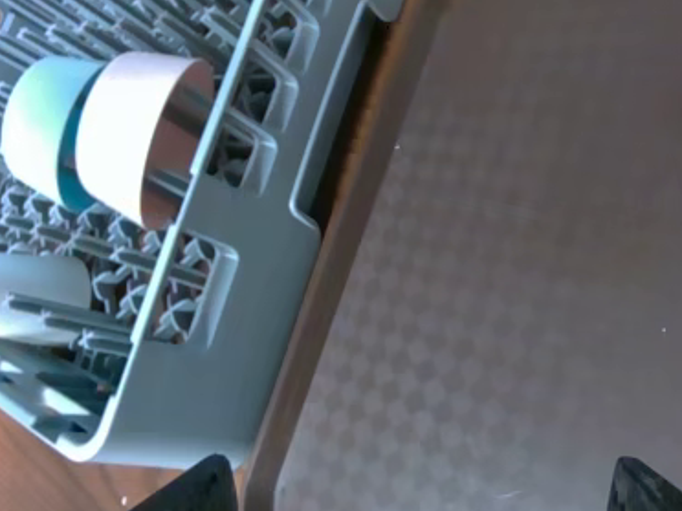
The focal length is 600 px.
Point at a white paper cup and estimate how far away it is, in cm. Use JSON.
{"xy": [136, 145], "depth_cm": 34.1}
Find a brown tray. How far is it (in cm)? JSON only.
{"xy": [673, 149], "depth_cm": 28.8}
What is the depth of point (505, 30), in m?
0.358
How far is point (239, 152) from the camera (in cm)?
34.8
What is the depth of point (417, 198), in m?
0.359
